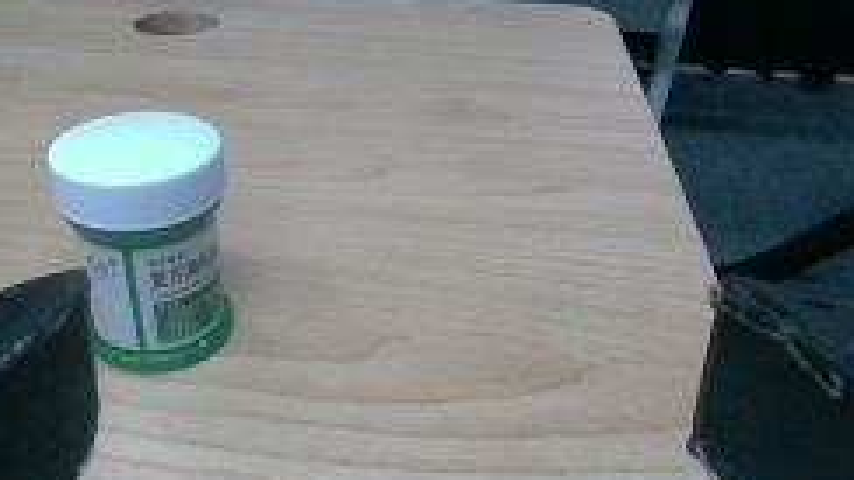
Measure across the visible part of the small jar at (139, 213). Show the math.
Real span ≈ 6.4 cm
Endpoints: (133, 112), (149, 368)
Span in the image = √((149 − 133)² + (368 − 112)²) = 256 px
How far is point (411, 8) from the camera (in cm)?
46.0
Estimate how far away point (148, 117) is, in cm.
19.0
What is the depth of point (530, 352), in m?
0.200
